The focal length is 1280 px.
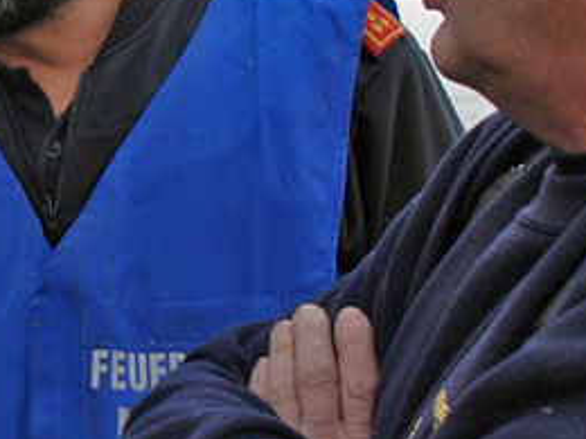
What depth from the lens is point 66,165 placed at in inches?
75.4

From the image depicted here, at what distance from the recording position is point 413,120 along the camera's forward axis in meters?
2.05

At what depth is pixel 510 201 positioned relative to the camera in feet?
4.64

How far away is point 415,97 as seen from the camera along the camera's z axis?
2049mm

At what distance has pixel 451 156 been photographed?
1.60 metres

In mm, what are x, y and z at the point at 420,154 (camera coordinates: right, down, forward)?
(199, -104, 2042)

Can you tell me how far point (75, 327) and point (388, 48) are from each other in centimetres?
66

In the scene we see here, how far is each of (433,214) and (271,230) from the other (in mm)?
393

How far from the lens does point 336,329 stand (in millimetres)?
1545

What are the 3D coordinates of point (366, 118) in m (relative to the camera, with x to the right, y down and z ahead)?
(0.11, -0.16, 2.01)

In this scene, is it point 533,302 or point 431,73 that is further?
point 431,73

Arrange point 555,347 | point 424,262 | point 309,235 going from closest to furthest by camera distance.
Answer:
point 555,347 < point 424,262 < point 309,235

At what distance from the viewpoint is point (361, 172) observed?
2045 millimetres

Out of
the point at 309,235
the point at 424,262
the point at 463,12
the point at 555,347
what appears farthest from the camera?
the point at 309,235

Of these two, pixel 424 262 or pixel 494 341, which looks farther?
pixel 424 262

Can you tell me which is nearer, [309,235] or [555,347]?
[555,347]

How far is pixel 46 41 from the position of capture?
2028 mm

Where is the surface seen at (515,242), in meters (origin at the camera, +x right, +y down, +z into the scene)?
(0.22, 0.02, 1.29)

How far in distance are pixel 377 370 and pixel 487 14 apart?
46cm

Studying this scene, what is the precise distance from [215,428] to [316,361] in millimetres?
230

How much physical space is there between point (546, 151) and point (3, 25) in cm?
93

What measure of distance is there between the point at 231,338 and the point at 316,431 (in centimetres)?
20

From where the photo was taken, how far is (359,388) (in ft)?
4.90
